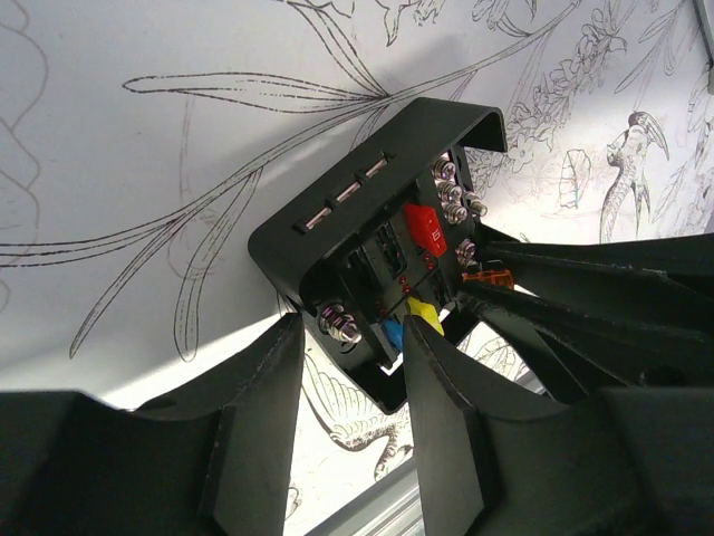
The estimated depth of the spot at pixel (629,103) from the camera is 269 millimeters.
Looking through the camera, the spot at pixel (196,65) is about 110 millimeters away.
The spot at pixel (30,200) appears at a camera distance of 99 millimeters.
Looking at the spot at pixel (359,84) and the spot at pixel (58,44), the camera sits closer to the spot at pixel (58,44).
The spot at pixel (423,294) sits 165 millimeters from the camera.
